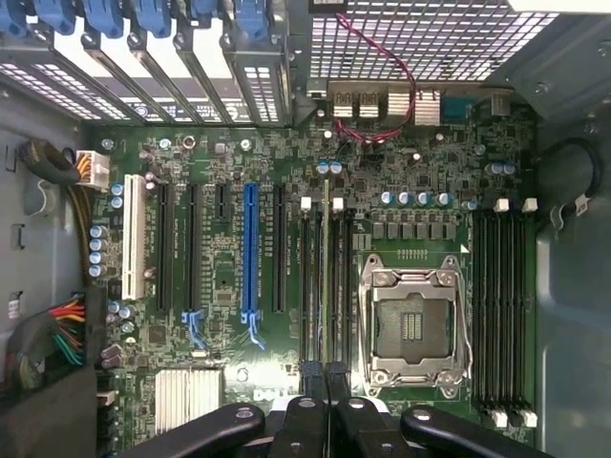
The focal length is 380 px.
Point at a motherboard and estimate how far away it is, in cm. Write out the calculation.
Location: (263, 252)
Endpoints: (97, 281), (534, 274)
Apparent size = √((534 - 97)² + (281 - 274)²) = 437 px
Physical size ≈ 31.6 cm
Distance = focal length × physical size / apparent size = 380 × 31.6 / 437 = 27.5 cm
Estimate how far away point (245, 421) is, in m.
0.088
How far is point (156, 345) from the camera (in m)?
0.268
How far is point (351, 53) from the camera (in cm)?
20.3
